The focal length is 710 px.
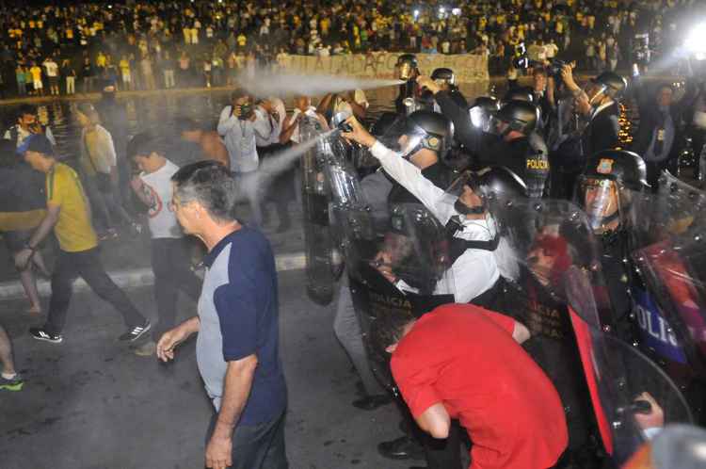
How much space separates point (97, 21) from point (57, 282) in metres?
29.6

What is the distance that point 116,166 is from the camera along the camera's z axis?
8.80 meters

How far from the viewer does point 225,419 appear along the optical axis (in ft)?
9.67

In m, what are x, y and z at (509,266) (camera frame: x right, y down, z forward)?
(0.84, 0.17, 3.81)

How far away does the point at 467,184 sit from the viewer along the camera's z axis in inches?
156

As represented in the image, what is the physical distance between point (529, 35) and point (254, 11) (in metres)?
14.6

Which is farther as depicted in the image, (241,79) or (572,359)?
(241,79)

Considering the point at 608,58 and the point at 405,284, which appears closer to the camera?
the point at 405,284

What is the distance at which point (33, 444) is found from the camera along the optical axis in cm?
456

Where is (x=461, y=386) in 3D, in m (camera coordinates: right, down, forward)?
(0.40, 0.56, 2.63)

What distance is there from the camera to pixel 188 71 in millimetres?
30125

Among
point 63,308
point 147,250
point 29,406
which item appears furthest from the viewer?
point 147,250

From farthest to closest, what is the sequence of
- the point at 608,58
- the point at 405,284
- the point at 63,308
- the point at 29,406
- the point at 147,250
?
1. the point at 608,58
2. the point at 147,250
3. the point at 63,308
4. the point at 29,406
5. the point at 405,284

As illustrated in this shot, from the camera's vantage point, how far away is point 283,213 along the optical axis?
898 cm

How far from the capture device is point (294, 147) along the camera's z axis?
30.1 ft

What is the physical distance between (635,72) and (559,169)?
401 cm

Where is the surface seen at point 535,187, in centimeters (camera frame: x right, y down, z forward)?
(161, -41, 631)

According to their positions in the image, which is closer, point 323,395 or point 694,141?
point 323,395

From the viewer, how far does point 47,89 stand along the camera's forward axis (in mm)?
28062

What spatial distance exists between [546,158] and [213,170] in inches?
161

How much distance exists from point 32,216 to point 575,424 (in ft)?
16.2

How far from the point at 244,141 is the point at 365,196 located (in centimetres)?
354

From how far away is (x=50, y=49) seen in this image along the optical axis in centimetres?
3020
